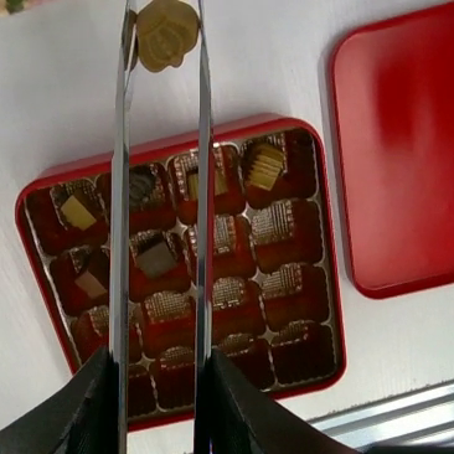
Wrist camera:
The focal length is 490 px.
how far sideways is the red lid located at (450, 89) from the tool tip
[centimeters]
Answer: 18.9 centimeters to the right.
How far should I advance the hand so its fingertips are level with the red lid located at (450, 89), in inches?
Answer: About 8.8 inches.
